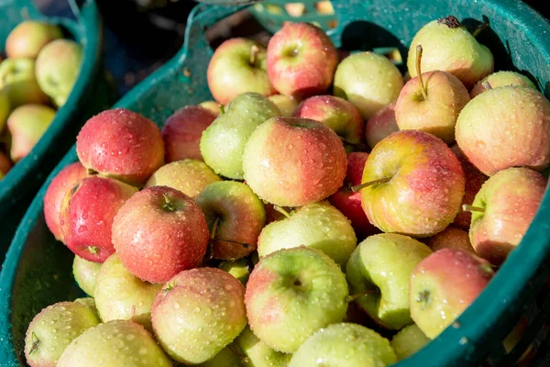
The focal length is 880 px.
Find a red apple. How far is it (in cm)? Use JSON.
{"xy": [159, 234], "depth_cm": 62.4}
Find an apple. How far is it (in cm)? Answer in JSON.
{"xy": [294, 296], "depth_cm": 57.0}
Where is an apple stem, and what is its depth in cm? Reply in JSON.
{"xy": [420, 72], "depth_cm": 66.8}
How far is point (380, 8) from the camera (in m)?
0.831
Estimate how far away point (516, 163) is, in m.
0.610
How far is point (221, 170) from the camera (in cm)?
72.4
